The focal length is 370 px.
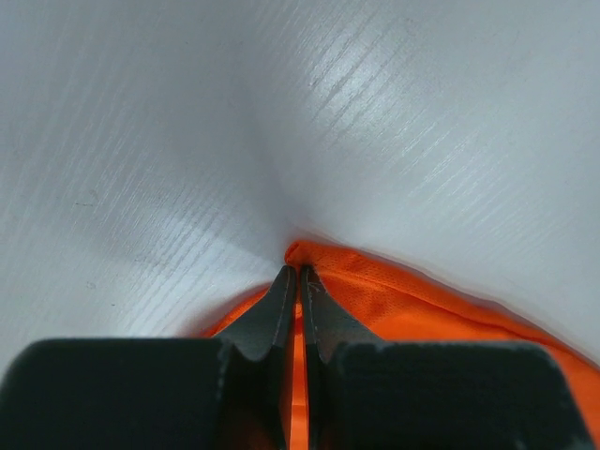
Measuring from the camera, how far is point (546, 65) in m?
0.10

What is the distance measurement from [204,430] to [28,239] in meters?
0.13

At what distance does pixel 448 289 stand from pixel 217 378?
161mm

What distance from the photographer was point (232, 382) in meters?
0.04

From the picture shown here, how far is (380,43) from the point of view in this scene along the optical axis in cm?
9.3

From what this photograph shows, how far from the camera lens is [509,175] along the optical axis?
0.421 ft

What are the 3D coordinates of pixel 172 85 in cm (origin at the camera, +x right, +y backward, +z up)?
(-3.2, -9.5, 3.9)

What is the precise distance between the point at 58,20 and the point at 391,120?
0.09 meters

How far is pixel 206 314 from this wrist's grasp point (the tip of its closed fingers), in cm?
4.4

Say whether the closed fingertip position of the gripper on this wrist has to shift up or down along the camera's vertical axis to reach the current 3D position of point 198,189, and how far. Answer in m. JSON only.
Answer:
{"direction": "up", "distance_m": 0.031}

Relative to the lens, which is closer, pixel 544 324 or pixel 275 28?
pixel 275 28

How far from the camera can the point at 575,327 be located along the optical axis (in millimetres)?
209

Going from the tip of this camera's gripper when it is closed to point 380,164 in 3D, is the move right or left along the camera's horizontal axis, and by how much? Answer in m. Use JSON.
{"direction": "right", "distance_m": 0.029}

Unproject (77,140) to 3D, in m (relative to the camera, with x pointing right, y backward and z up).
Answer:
(-0.061, -0.102, 0.026)

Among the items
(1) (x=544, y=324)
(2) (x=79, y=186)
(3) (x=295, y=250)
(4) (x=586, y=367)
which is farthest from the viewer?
(4) (x=586, y=367)

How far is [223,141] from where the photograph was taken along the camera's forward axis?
0.11 meters

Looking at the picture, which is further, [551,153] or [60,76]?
[551,153]

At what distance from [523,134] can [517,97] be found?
15 mm

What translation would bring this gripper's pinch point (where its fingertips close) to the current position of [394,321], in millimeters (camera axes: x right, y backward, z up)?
(47, -18, -23)

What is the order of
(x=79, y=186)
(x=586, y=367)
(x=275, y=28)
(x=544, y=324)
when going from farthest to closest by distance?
(x=586, y=367) > (x=544, y=324) > (x=79, y=186) > (x=275, y=28)

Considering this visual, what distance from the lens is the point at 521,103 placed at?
0.11 metres

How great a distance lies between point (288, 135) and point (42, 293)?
11.3 centimetres

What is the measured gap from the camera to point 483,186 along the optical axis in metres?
0.13

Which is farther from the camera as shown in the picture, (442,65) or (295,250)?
(295,250)

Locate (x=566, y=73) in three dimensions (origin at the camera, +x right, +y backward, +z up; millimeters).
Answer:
(79, -104, 47)

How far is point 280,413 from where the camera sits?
0.06 m

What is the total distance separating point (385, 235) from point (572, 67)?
77mm
